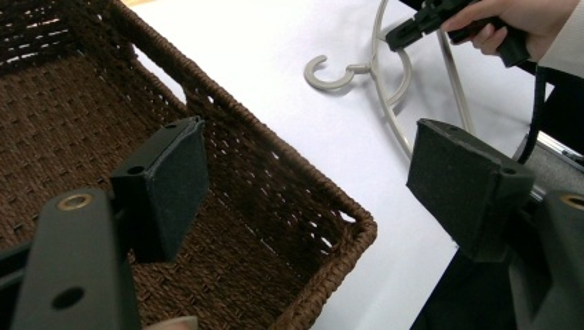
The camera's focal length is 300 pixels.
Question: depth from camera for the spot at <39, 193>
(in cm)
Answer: Maybe 23.4 cm.

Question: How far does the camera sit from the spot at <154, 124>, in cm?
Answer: Close to 28.0 cm.

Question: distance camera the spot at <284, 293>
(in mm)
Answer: Its depth is about 225 mm.

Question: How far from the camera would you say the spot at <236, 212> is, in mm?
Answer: Around 254 mm.

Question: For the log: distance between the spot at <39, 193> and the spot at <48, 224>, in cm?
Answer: It comes to 22.5 cm.

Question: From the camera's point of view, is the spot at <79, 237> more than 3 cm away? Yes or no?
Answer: yes

